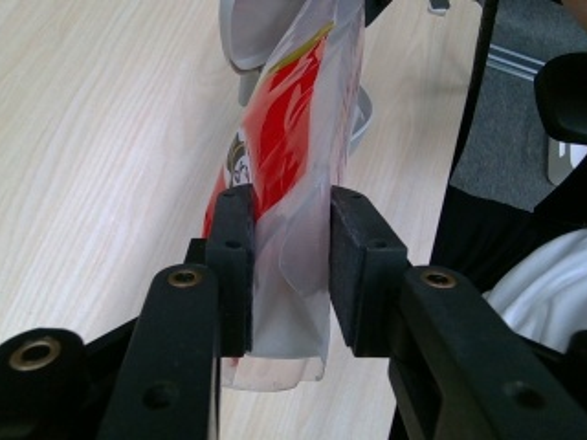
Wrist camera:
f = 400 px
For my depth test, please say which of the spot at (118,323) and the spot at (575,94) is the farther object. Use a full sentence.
Checking the spot at (118,323) against the spot at (575,94), the farther from the camera turns out to be the spot at (575,94).
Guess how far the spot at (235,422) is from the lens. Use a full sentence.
The spot at (235,422) sits 30.2 centimetres from the camera.
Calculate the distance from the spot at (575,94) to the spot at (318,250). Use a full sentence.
A straight line from the spot at (575,94) to the spot at (318,250) would be 38.4 centimetres long.
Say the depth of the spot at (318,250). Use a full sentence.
Looking through the camera, the spot at (318,250) is about 10.5 centimetres away.
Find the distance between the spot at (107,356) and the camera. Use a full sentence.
In camera coordinates, the spot at (107,356) has a depth of 6.8 centimetres.
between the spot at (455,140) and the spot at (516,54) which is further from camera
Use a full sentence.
Between the spot at (455,140) and the spot at (516,54), the object deeper in the scene is the spot at (516,54).
